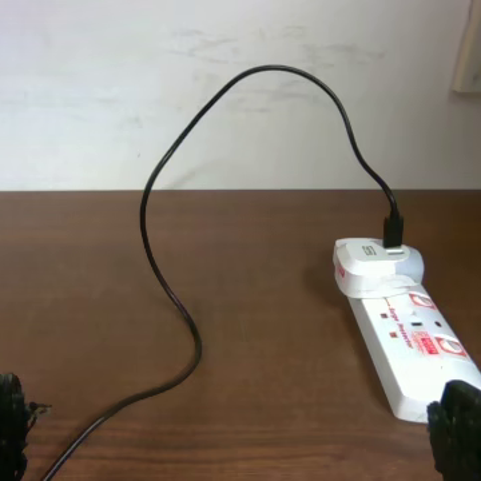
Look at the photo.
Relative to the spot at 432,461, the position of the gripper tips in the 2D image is higher.
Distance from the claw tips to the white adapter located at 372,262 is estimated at 28.4 cm.
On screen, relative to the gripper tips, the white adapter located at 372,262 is higher.
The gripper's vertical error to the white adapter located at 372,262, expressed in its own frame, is 9.4 cm down.
